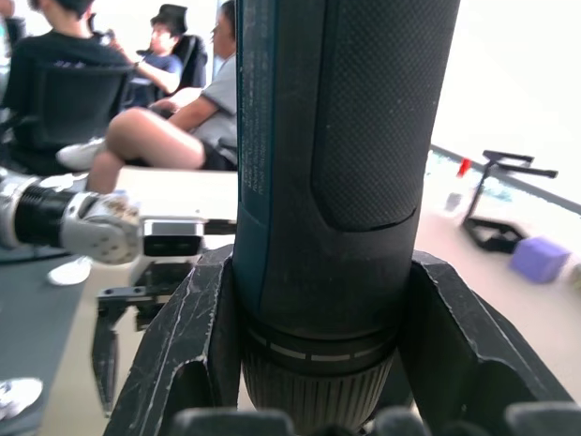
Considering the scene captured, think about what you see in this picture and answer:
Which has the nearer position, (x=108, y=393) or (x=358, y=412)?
(x=358, y=412)

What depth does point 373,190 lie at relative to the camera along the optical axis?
6.1 centimetres

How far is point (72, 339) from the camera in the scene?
31.7cm

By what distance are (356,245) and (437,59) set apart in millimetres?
33

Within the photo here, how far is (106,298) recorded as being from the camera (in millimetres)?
247

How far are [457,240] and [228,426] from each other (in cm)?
63.4

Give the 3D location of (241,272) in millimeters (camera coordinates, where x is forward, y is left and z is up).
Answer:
(74, 10, -11)

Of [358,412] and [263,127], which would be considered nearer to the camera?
[263,127]

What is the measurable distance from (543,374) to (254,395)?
0.200 feet

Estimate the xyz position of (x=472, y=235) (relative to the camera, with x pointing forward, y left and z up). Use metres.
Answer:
(0.613, -0.305, -0.030)

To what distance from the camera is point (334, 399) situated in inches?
3.10

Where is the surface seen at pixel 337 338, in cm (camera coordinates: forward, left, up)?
(7.1, -0.9, -2.3)

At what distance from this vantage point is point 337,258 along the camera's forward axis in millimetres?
64

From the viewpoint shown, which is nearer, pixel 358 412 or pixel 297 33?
pixel 297 33

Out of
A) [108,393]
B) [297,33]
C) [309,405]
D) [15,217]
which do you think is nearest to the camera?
[297,33]

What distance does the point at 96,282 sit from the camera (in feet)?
1.27

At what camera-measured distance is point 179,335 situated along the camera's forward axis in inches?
2.39

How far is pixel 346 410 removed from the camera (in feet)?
0.27

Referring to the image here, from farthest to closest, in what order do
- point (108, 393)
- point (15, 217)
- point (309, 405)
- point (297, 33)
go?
point (15, 217), point (108, 393), point (309, 405), point (297, 33)

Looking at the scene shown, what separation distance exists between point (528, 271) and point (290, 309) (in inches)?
22.55

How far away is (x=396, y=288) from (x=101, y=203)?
0.34m

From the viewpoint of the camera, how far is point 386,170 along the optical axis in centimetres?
6.1
